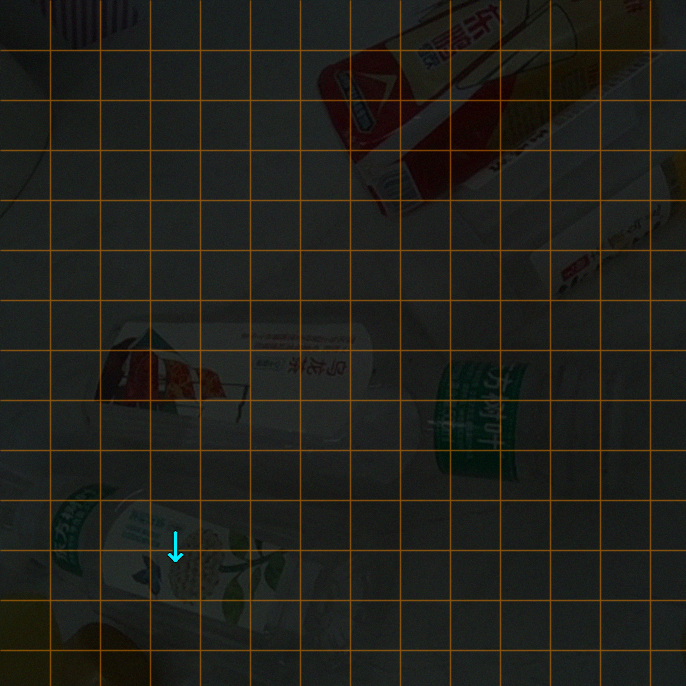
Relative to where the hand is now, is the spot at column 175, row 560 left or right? left
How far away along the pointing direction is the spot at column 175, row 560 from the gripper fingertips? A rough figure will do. 9cm
